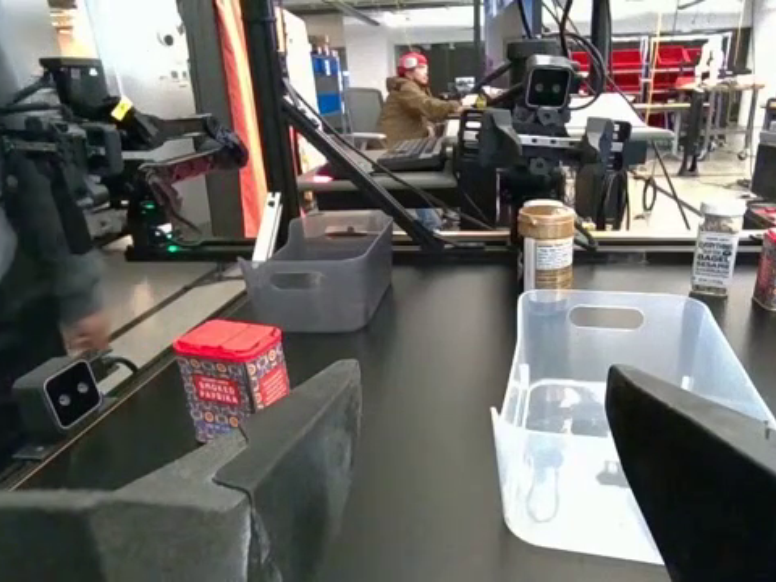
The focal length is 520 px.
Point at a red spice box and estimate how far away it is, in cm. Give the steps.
Location: (228, 350)
Endpoints: (185, 386), (283, 362)
Span in pixels = √((283 − 185)² + (386 − 362)²) = 101 px
True span ≈ 6.9 cm
Distance from the camera = focal length × true span ÷ span in pixels = 520 × 6.9 ÷ 101 = 35.5 cm
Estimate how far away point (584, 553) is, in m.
0.283
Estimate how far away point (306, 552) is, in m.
0.078
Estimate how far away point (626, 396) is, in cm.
9.7
